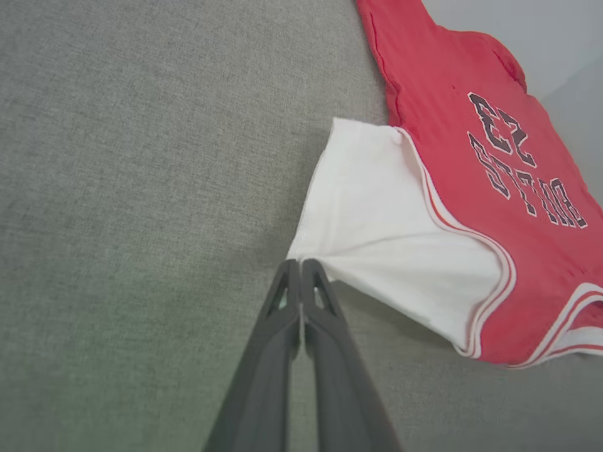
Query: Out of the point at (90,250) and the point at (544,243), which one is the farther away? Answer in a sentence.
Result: That's the point at (544,243).
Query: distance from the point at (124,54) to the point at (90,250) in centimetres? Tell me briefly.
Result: Estimated: 10.5 centimetres.
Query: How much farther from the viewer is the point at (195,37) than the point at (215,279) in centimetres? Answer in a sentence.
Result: The point at (195,37) sits 3.7 centimetres further back.
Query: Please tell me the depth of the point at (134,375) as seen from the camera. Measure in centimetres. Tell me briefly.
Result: Around 12.5 centimetres.
